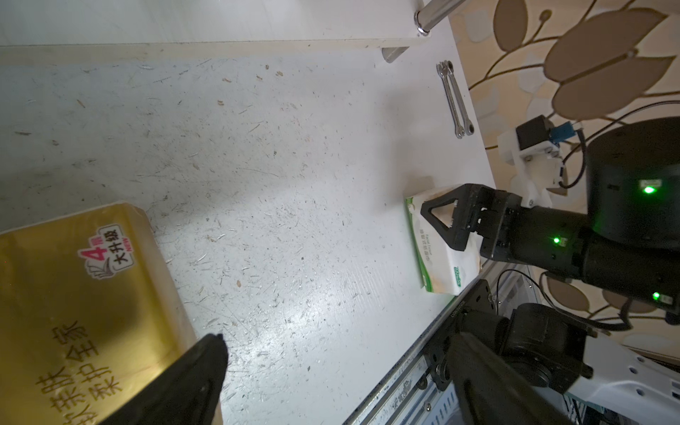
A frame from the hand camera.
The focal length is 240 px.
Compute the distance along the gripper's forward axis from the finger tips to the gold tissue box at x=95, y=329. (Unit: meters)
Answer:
0.020 m.
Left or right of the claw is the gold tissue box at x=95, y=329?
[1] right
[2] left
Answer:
2
